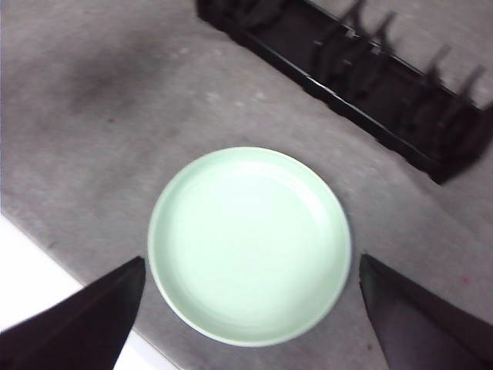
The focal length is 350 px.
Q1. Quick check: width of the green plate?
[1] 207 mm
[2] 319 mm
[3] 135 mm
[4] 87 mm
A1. 1

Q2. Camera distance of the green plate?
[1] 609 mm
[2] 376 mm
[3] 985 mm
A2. 2

